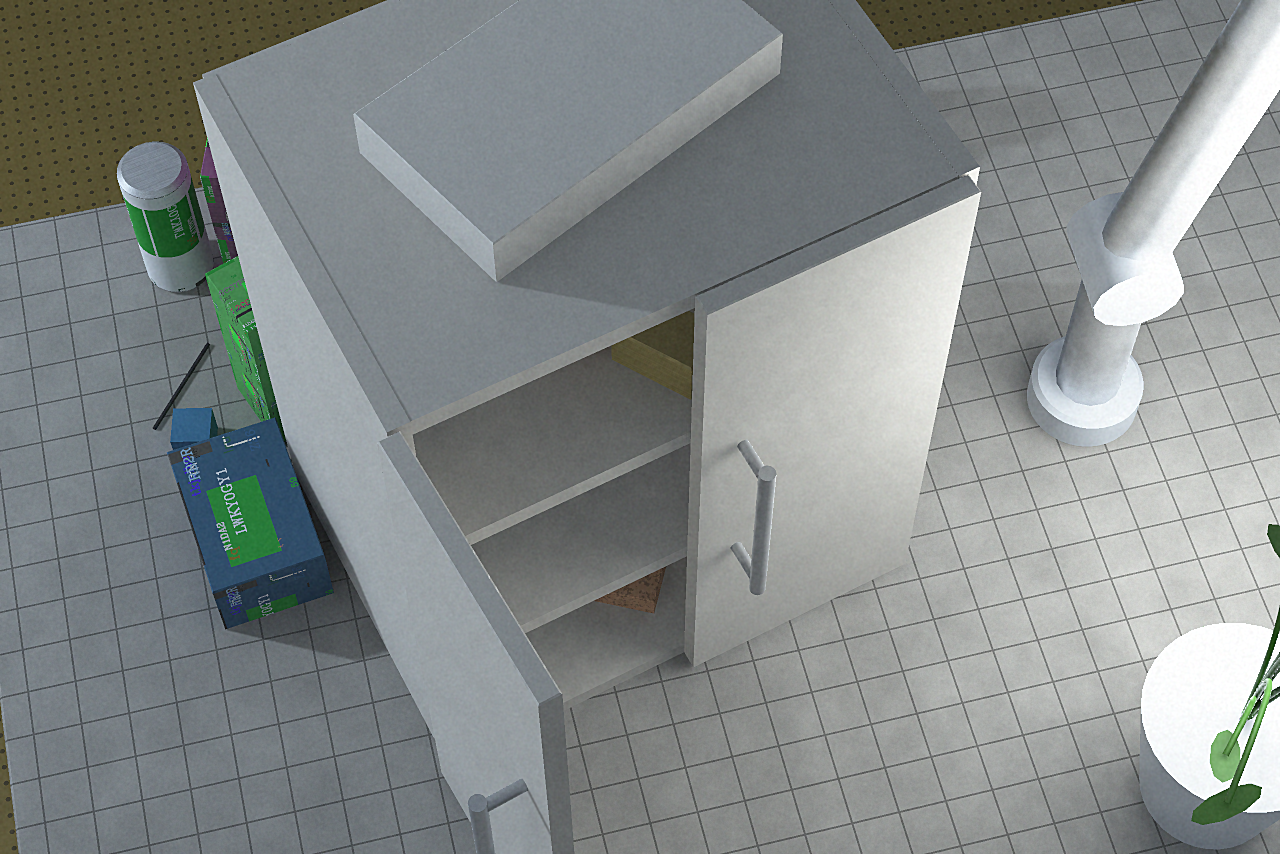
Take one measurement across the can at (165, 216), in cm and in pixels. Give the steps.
Real size ≈ 5.2 cm
Edges: (133, 226), (199, 207)
Apparent size = √((199 − 133)² + (226 − 207)²) = 69 px
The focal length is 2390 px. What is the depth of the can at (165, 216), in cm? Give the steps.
Depth = focal length × real size ÷ apparent size = 2390 × 5.2 ÷ 69 = 180.1 cm
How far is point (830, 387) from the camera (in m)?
1.470
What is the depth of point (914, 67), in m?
2.005
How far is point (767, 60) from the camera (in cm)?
138.3
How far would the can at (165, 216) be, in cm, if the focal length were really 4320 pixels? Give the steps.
Depth = focal length × real size ÷ apparent size = 4320 × 5.2 ÷ 69 = 325.6 cm
